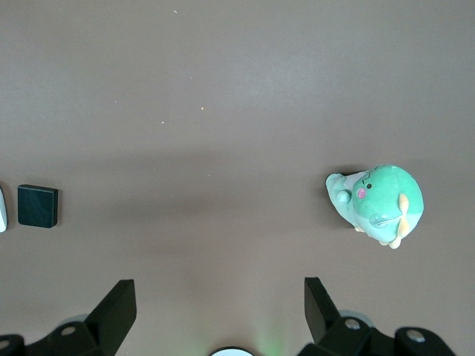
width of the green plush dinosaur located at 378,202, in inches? 5.5
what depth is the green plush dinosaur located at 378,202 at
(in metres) 0.435
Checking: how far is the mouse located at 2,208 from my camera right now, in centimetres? 59.7
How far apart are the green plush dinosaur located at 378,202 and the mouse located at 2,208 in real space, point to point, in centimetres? 72.7
